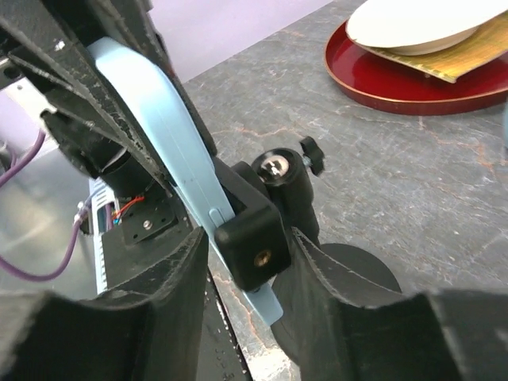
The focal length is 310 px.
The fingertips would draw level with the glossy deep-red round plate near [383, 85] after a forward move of 30 cm.
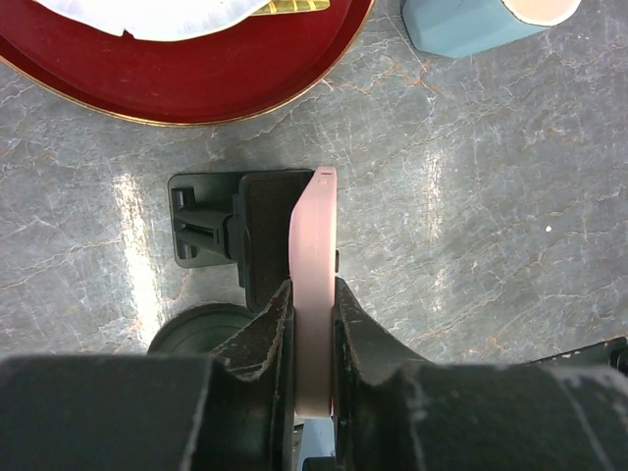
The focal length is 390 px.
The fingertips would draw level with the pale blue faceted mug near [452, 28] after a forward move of 20 cm.
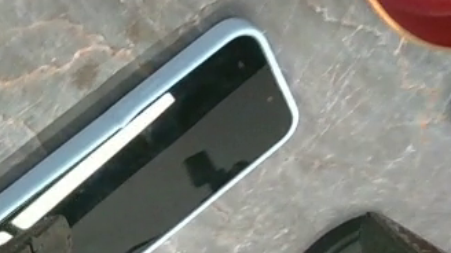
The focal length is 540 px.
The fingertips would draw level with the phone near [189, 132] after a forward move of 8 cm.
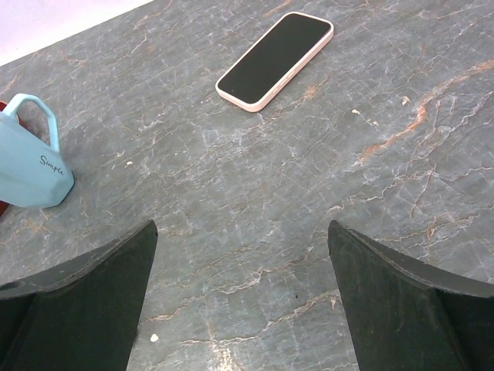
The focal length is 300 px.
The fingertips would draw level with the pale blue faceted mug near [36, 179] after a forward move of 14 cm.
